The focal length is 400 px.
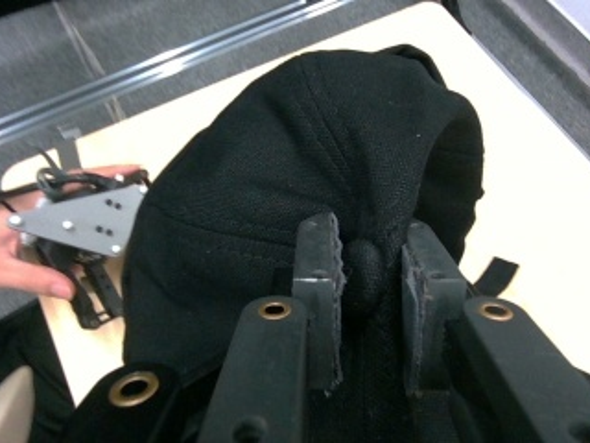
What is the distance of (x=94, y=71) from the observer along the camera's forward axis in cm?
126.7

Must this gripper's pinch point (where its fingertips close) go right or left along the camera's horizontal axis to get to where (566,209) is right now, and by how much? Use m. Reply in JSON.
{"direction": "right", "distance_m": 0.292}

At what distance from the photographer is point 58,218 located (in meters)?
0.28

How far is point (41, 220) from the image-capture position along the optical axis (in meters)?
0.28

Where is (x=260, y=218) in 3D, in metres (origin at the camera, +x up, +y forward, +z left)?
(0.001, 0.125, 0.010)

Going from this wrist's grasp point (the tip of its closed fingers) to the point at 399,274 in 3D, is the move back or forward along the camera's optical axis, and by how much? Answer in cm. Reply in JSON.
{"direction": "back", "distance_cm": 1.7}

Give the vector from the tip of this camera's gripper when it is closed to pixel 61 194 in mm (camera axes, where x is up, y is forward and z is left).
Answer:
(26, 199, 190)

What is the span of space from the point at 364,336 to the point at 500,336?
0.121ft

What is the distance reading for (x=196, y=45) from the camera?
51.18 inches

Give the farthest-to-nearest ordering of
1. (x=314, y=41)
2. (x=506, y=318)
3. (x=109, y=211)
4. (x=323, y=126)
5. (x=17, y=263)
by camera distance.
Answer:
1. (x=314, y=41)
2. (x=17, y=263)
3. (x=109, y=211)
4. (x=323, y=126)
5. (x=506, y=318)

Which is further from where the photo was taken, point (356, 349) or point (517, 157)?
point (517, 157)

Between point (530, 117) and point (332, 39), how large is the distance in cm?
27.3

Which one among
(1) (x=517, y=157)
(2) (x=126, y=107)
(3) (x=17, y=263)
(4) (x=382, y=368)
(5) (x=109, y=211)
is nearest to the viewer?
(4) (x=382, y=368)

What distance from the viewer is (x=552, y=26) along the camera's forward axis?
4.363 ft

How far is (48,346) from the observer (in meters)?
0.46

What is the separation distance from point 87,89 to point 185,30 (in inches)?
14.16

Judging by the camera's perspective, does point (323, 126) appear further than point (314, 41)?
No

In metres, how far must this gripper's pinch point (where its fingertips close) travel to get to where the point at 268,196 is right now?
0.03

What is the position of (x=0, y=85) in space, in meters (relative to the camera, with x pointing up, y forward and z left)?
(0.400, 1.244, 0.862)

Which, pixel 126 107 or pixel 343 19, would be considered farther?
pixel 343 19

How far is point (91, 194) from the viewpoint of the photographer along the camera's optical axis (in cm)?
30.9

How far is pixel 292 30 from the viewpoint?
133.1 centimetres

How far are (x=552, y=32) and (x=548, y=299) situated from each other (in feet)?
4.42

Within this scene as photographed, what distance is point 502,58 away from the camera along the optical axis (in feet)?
4.24

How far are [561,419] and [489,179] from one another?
0.45 meters

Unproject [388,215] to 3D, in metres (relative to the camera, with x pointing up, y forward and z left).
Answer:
(0.002, 0.099, -0.023)

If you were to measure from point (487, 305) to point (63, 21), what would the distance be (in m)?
1.63
